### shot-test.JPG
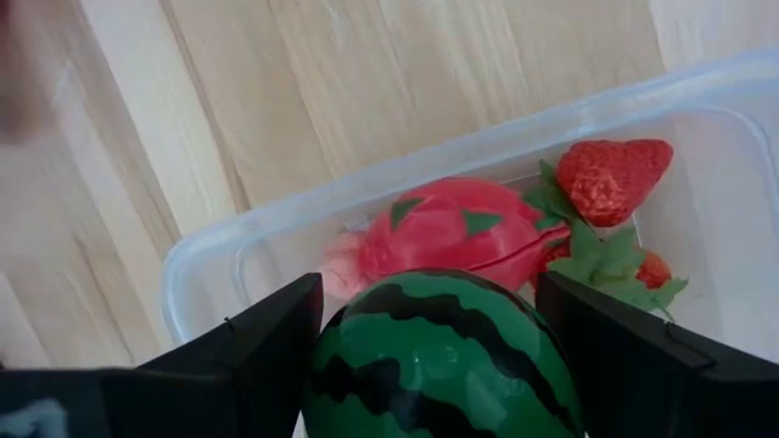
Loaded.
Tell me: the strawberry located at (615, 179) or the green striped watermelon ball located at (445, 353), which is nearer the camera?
green striped watermelon ball

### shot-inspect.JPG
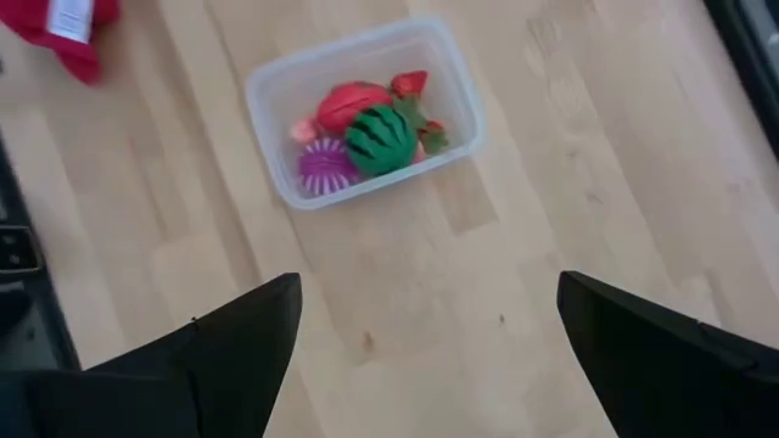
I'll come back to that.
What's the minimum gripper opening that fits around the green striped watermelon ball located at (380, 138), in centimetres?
6

